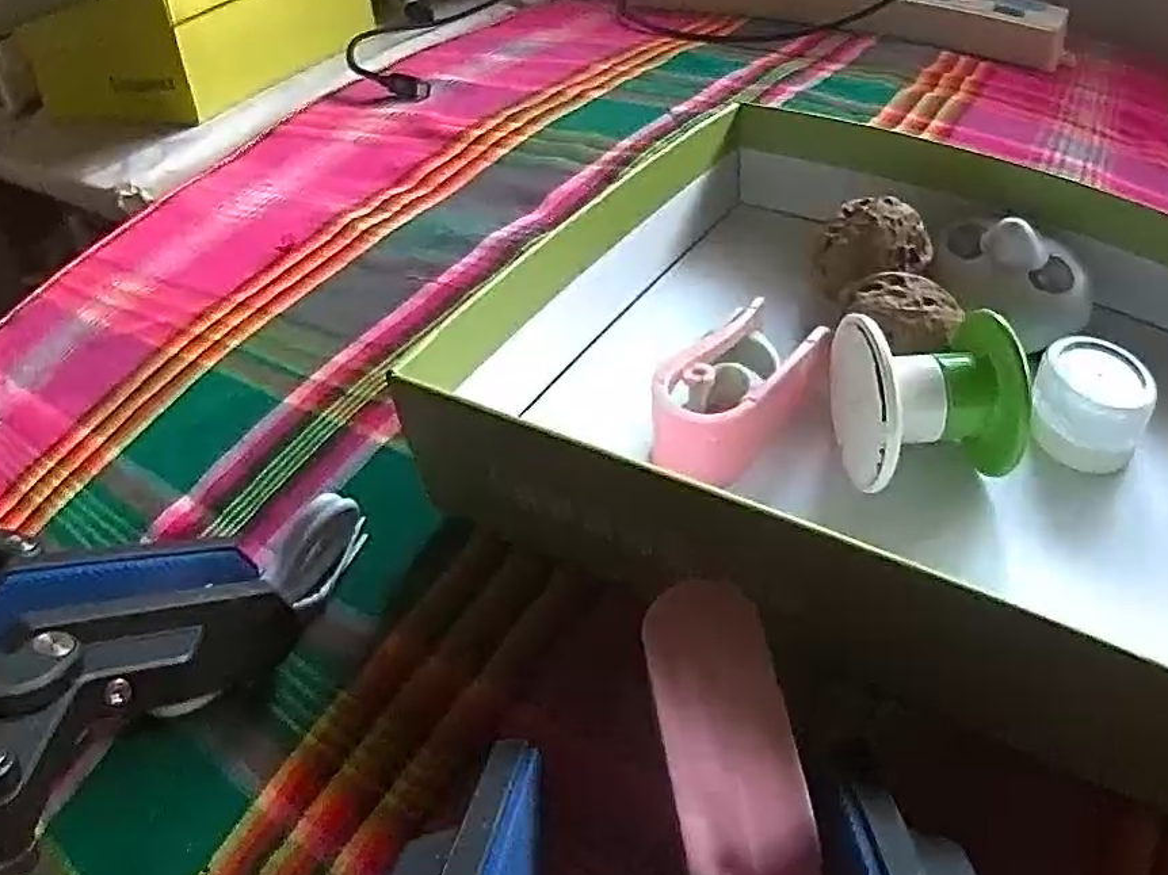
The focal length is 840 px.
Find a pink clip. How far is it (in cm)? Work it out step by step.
Location: (713, 377)
Edge pixels: (690, 345), (777, 434)
Span in pixels = sqrt((777 - 690)**2 + (434 - 345)**2) = 124 px
Real span ~ 2.5 cm
Distance = focal length * real span / span in pixels = 840 * 2.5 / 124 = 16.9 cm
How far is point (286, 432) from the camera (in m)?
0.186
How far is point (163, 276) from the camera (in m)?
0.245
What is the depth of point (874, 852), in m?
0.091
